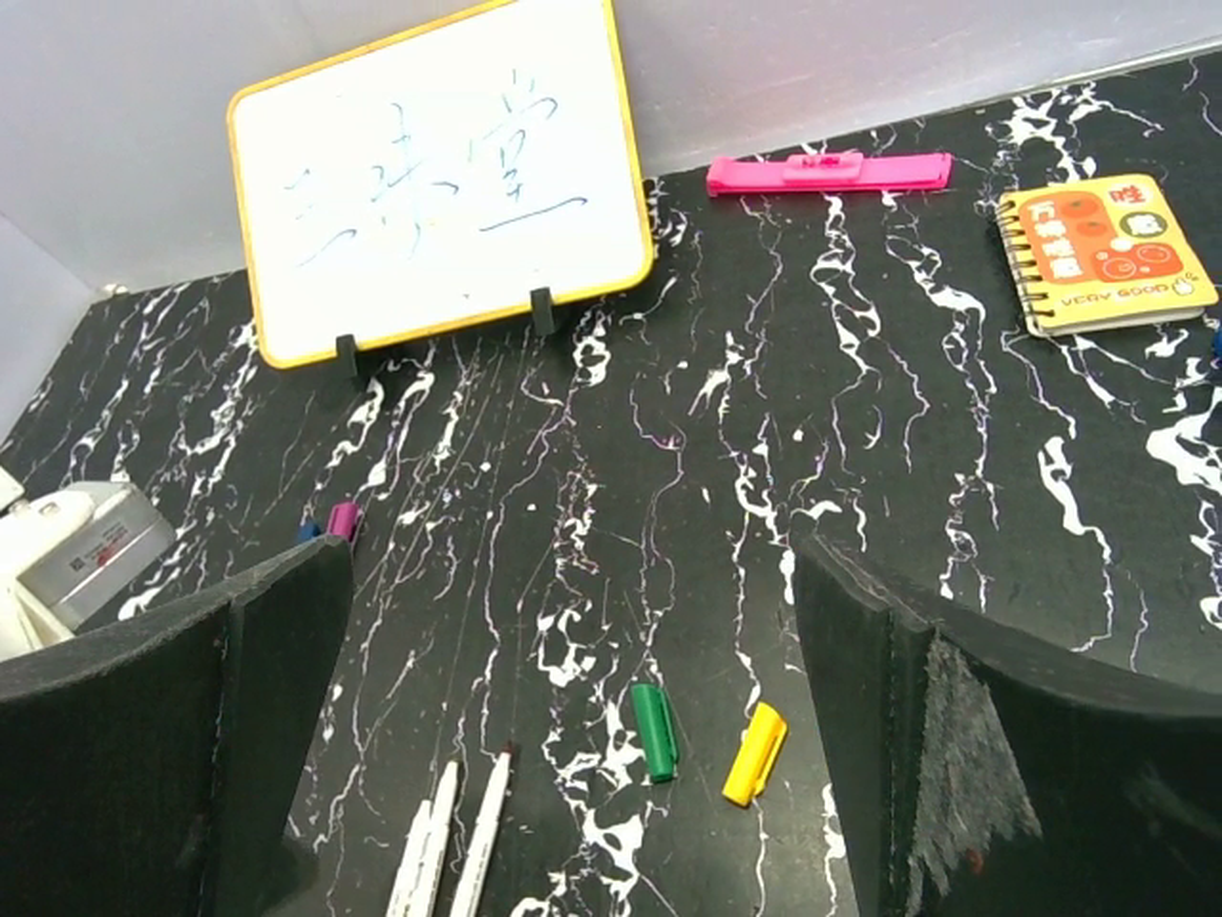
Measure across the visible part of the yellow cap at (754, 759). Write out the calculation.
Actual span ≈ 4.2 cm
Edges: (736, 805), (774, 710)
Span in the image = √((774 - 736)² + (805 - 710)²) = 102 px
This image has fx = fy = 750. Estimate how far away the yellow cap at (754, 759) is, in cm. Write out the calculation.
Distance from the camera = focal length · actual span / span in the image = 750 · 4.2 / 102 = 30.9 cm
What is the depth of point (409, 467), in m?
0.485
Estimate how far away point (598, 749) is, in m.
0.346
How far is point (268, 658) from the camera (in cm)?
10.8
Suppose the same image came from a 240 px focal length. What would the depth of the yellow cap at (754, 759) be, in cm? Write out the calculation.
Distance from the camera = focal length · actual span / span in the image = 240 · 4.2 / 102 = 9.9 cm
